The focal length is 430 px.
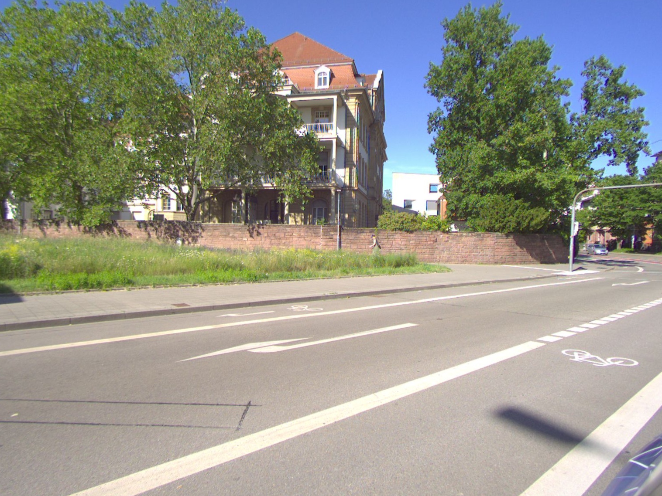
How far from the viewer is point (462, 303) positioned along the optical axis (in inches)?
467

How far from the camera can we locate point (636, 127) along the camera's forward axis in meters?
33.9

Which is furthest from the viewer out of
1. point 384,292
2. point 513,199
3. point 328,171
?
point 328,171

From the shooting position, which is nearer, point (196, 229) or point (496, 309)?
point (496, 309)

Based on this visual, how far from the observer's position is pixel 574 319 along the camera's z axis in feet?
31.2

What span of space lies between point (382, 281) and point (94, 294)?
381 inches

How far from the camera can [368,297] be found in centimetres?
1279

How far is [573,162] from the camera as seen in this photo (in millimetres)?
36066

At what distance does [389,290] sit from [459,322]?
5462 mm

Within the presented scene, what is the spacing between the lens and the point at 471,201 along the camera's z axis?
115 feet

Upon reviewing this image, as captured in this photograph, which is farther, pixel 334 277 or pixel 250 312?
pixel 334 277

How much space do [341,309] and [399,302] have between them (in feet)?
7.09

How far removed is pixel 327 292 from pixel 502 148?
2638 centimetres

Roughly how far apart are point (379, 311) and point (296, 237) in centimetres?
2061

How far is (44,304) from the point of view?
8.60 metres

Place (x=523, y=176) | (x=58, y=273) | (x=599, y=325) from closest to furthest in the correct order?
(x=599, y=325) < (x=58, y=273) < (x=523, y=176)

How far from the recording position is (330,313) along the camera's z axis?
955cm

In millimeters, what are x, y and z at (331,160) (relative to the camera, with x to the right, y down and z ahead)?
(-26, -8309, 42818)

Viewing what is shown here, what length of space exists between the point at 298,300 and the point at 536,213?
2679cm

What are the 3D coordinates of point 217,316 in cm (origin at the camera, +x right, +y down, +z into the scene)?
(-234, 136, 878)

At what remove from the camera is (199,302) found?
982cm

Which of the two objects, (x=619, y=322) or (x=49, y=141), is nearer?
(x=619, y=322)

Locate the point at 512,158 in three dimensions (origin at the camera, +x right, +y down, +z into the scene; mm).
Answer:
(13849, -6608, 34455)
